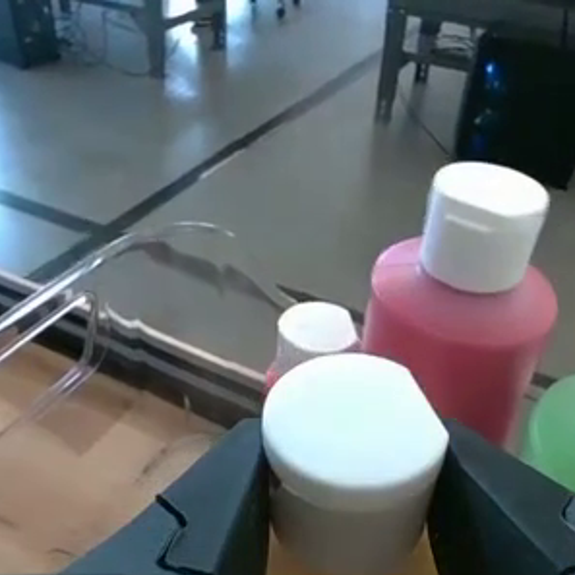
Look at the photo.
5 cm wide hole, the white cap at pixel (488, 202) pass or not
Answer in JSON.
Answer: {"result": true}
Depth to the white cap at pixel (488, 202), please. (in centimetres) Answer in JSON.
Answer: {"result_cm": 14.2}
